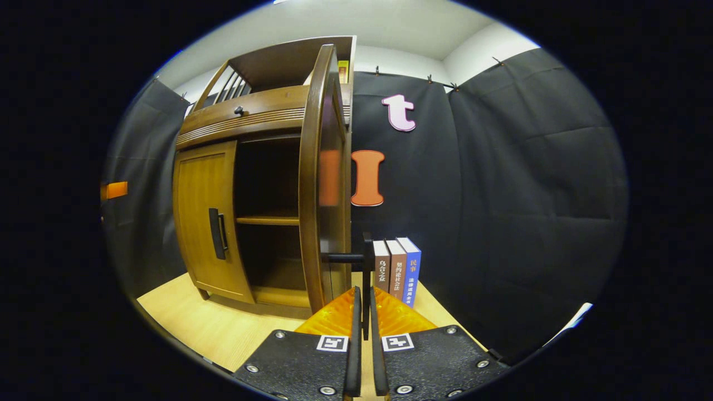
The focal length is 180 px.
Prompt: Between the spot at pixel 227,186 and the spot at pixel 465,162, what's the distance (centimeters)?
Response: 110.0 cm

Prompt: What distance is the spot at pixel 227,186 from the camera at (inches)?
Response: 14.7 in

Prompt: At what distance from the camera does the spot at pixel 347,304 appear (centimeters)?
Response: 10.3 cm

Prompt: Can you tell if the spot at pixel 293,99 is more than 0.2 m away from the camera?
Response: Yes

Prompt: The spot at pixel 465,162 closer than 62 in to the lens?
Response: Yes

